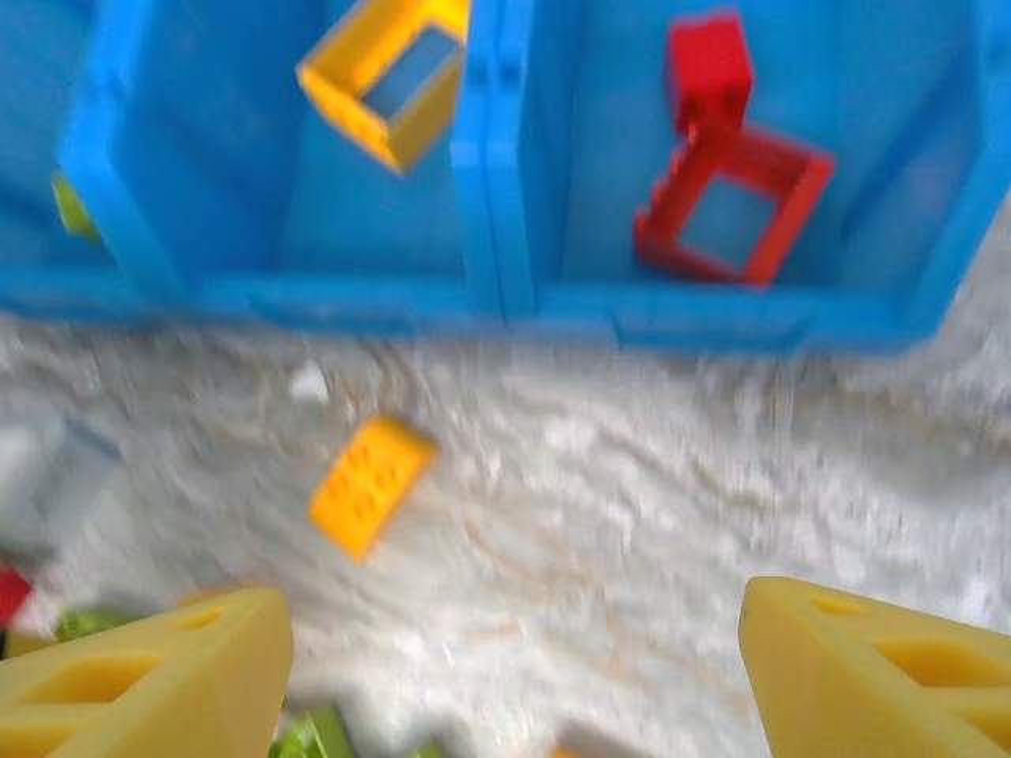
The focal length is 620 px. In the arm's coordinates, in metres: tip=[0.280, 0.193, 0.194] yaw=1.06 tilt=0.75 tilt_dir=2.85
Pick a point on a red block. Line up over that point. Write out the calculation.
Red block: pixel (710, 65)
Going straight down, the gripper lands at: (596, 577)
Offset right in the image ≈ 0.065 m
Offset up in the image ≈ 0.218 m
Image right, in the arm's axes = (cos(yaw), sin(yaw)) = (cos(1.06), sin(1.06)) = (0.489, 0.872)
Image up, in the arm's axes = (-sin(yaw), cos(yaw)) = (-0.872, 0.489)
Move = offset right · image right + offset up · image up = 0.065 · (0.489, 0.872) + 0.218 · (-0.872, 0.489) = (-0.158, 0.163) m
New position = tip + move = (0.280, 0.193) + (-0.158, 0.163) = (0.122, 0.356) m
Distance to move = √((-0.158)² + 0.163²) = 0.227 m
Lined up to begin with (within 0.02 m)? 0.227 ≥ 0.02, so no
